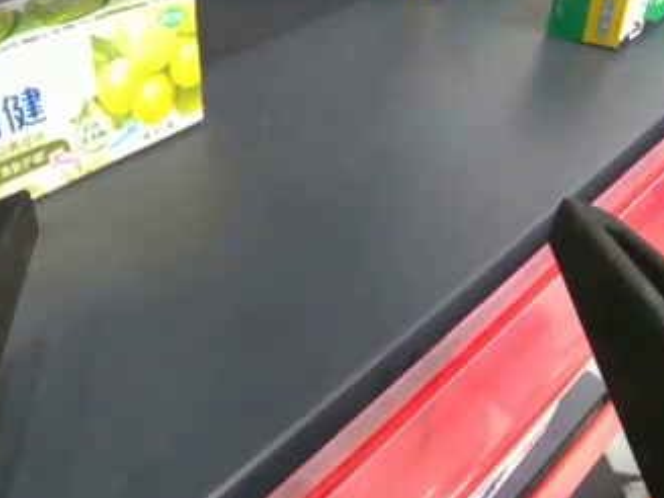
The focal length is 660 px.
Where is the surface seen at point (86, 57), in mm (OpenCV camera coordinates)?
(-81, -63, 209)

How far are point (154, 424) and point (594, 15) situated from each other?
10.59 inches

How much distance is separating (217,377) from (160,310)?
0.029 metres

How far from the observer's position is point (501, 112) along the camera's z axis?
0.913 feet

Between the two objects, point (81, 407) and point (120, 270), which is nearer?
point (81, 407)

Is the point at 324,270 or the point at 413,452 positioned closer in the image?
the point at 413,452

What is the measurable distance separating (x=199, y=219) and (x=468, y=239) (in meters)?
0.087

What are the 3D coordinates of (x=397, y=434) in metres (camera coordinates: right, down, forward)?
(0.016, 0.047, 0.172)

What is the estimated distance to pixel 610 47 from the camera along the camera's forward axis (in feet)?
1.065

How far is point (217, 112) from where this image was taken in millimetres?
269

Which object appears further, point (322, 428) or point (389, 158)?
point (389, 158)

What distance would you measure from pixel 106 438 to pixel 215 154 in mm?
122

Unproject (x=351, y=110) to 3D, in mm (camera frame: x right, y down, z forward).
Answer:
(6, -56, 274)

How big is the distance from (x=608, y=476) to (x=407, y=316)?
1.141 meters

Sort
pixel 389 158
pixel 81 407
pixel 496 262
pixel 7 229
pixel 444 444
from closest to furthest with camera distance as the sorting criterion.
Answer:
1. pixel 7 229
2. pixel 81 407
3. pixel 444 444
4. pixel 496 262
5. pixel 389 158

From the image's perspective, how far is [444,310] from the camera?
0.195m

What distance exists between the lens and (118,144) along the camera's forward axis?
234 mm

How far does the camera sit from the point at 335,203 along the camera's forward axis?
229mm

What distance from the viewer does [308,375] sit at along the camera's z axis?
0.175 m

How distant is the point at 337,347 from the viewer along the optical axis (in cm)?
18.3

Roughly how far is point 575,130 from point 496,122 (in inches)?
1.13

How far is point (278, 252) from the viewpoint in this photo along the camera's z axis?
0.209 meters

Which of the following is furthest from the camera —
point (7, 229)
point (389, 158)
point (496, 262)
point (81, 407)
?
point (389, 158)
